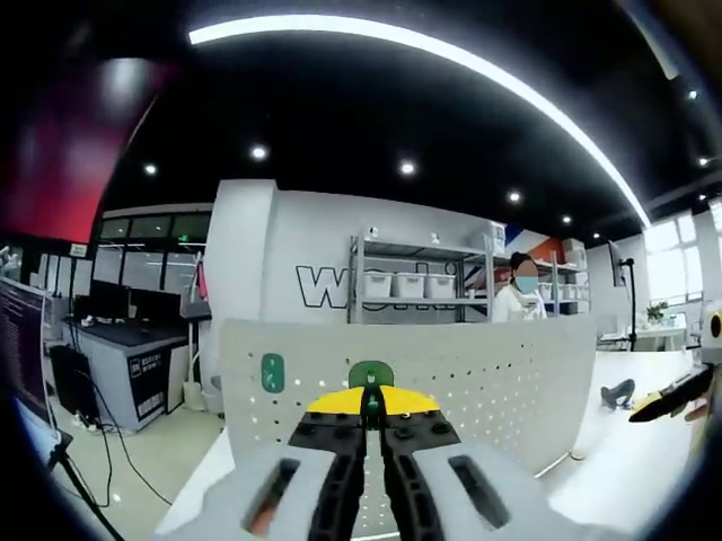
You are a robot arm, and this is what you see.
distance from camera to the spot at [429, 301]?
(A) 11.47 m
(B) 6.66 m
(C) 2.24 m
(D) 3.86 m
C
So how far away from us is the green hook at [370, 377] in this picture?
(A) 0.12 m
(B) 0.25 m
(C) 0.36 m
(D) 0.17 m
A
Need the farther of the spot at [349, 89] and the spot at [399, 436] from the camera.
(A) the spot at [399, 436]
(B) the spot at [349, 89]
B
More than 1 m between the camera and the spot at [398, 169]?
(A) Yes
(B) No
A
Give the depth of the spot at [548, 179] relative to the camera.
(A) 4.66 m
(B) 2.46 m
B
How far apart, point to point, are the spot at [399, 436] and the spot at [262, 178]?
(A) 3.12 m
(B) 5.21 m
A
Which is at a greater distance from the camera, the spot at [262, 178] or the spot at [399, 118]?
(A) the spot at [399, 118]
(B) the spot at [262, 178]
B
